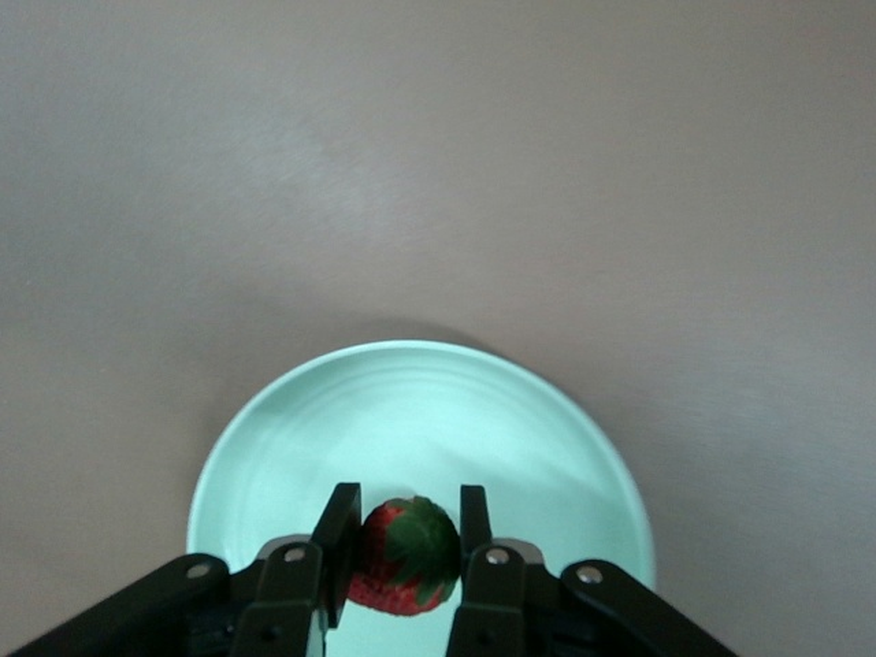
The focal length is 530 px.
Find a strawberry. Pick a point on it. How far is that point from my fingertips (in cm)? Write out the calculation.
Where the fingertips would meet: at (409, 535), depth ≈ 16.4 cm
Strawberry: at (401, 555), depth ≈ 13.8 cm
Forward = object depth - fingertip depth = 13.8 - 16.4 = -2.6 cm
Right of the fingertips ≈ 0.0 cm
Down from the fingertips ≈ -0.5 cm
Distance = √(forward² + right² + down²) = √((-2.6)² + 0.0² + (-0.5)²) = 2.6 cm
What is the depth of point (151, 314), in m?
0.251
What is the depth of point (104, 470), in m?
0.261
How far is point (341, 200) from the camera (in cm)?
23.8
